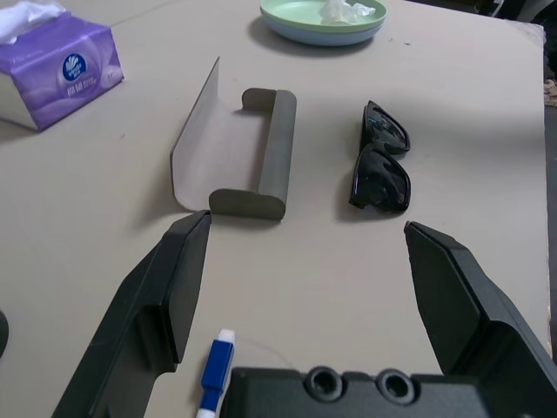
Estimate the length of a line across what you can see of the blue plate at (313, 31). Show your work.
Real size ~ 14.7 cm
Opposite edges: (271, 28), (372, 37)
Size in pixels = sqrt((372 - 271)**2 + (37 - 28)**2) = 101 px
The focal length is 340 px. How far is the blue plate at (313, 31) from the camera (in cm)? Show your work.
Distance from the camera = focal length * real size / size in pixels = 340 * 14.7 / 101 = 49.5 cm
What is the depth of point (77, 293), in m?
0.22
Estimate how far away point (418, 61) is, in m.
0.48
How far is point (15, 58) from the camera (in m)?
0.29
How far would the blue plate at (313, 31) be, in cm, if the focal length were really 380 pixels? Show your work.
Distance from the camera = focal length * real size / size in pixels = 380 * 14.7 / 101 = 55.3 cm
